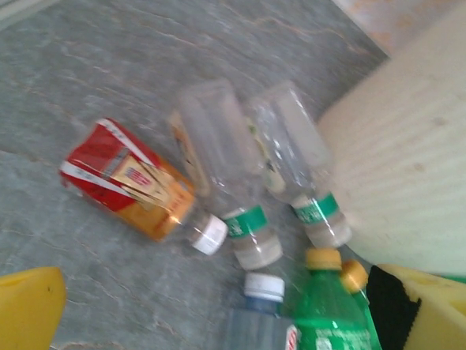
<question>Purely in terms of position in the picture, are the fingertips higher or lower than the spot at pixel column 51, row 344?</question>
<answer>Higher.</answer>
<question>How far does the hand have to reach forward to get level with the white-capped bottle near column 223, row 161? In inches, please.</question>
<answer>6.4 inches.</answer>
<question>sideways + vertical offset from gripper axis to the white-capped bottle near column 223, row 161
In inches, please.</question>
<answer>0.3 inches right, then 1.4 inches down.</answer>
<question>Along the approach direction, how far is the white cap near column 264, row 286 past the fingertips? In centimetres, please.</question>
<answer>11.3 centimetres.</answer>
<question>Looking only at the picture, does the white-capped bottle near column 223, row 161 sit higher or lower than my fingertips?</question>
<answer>Higher.</answer>
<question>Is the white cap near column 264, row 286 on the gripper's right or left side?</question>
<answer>Right.</answer>
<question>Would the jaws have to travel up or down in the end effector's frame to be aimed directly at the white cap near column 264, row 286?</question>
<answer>Down.</answer>
